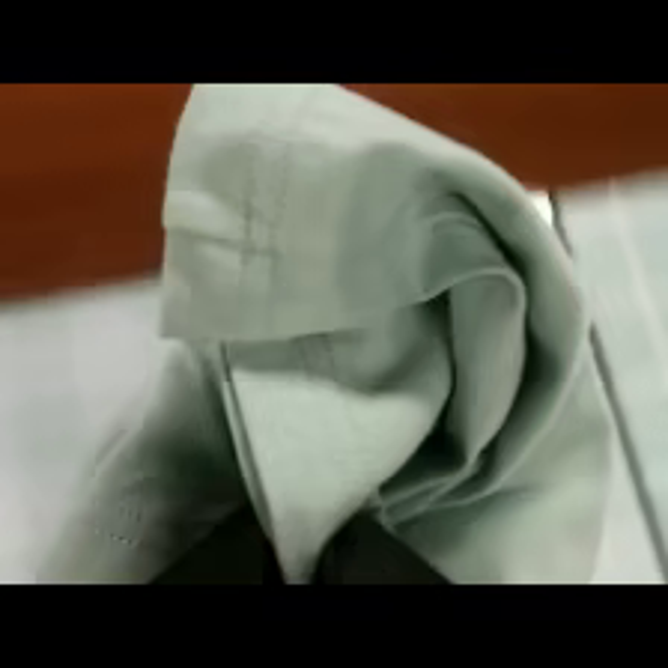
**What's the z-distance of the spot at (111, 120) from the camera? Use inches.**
Depth: 17.0 inches.

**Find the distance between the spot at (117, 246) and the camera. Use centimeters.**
It's about 41.3 centimeters away.

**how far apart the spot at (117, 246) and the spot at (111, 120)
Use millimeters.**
Close to 86 millimeters.

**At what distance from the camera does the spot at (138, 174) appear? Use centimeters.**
42.5 centimeters.

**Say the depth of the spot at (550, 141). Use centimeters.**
It's about 43.6 centimeters away.

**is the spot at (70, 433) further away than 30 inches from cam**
nope

